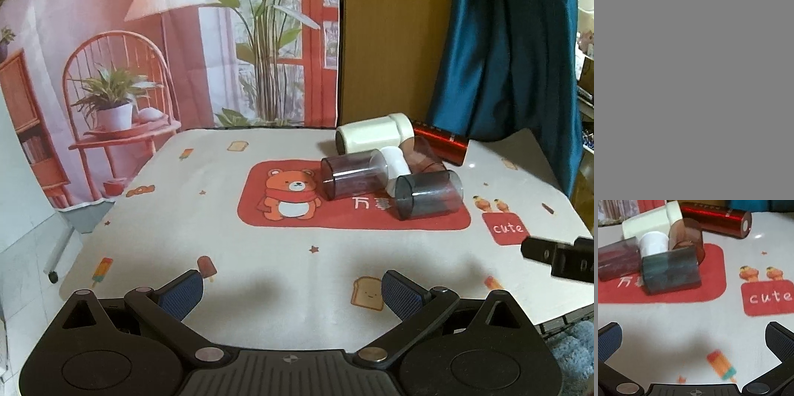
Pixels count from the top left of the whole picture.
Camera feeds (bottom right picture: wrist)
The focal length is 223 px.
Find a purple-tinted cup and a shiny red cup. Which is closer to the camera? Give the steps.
Purple-tinted cup: pixel (616, 260), depth ≈ 39.3 cm
Shiny red cup: pixel (719, 218), depth ≈ 47.1 cm
Compare the depths: 39.3 < 47.1
Closer to the camera: purple-tinted cup
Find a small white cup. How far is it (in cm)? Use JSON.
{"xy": [653, 242], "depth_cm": 40.3}
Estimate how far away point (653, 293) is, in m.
0.36
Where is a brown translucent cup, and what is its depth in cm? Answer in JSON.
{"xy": [689, 236], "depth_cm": 39.8}
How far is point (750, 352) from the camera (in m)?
0.26
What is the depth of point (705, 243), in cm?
48.1
